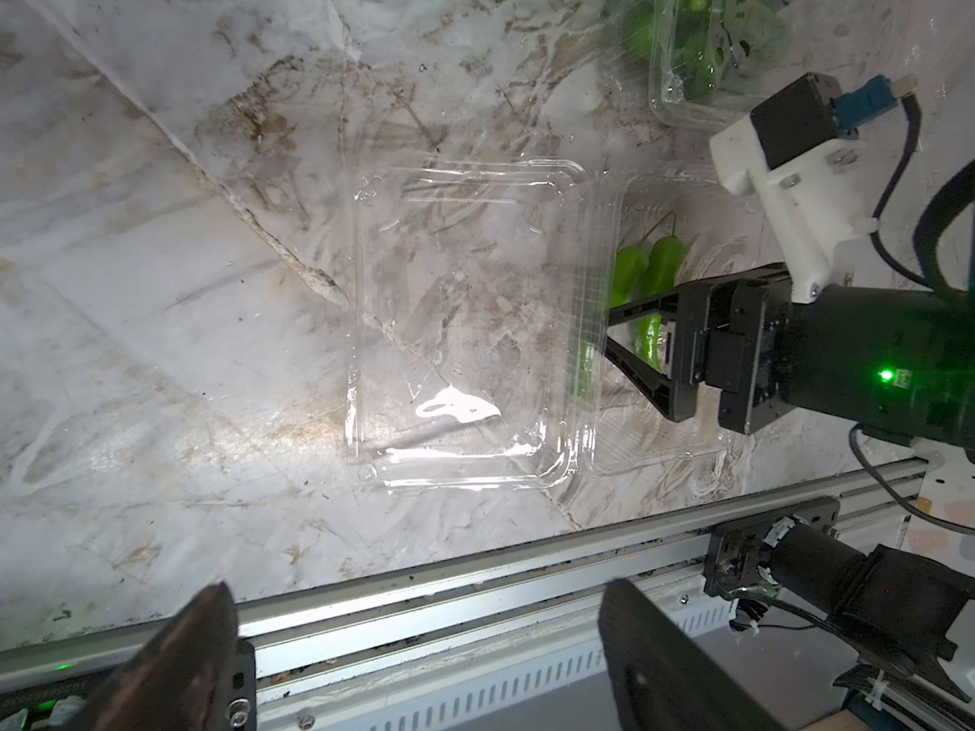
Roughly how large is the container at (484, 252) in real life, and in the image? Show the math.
Real size ≈ 19.5 cm
Edge pixels: (476, 488), (486, 164)
Apparent size = √((486 - 476)² + (488 - 164)²) = 324 px
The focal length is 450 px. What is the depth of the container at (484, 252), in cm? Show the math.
Distance from the camera = focal length × real size / apparent size = 450 × 19.5 / 324 = 27.1 cm
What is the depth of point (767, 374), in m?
0.217
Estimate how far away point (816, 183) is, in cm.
20.6
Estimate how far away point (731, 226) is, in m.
0.350
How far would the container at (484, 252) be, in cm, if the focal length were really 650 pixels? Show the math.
Distance from the camera = focal length × real size / apparent size = 650 × 19.5 / 324 = 39.1 cm
